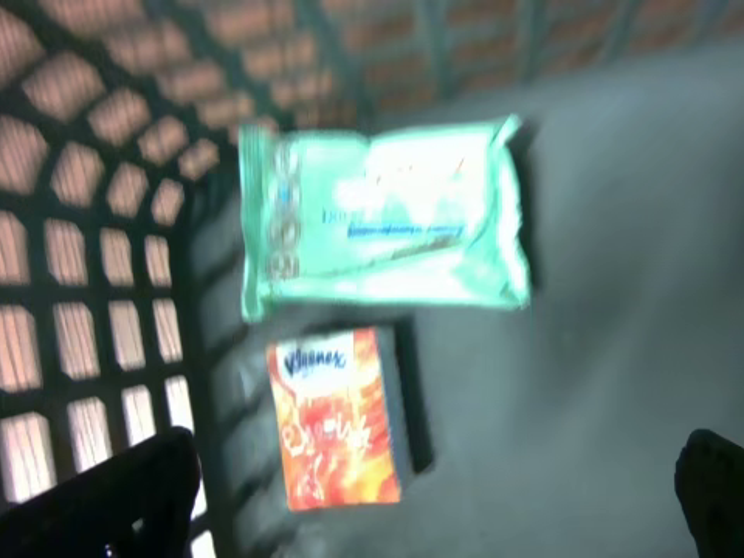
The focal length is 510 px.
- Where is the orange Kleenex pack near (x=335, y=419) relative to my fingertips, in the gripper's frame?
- Go 4 cm to the left, 7 cm down and 9 cm forward.
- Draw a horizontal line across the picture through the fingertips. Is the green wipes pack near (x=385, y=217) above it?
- Yes.
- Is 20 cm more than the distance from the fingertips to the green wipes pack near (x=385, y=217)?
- yes
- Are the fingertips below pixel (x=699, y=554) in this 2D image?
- No.
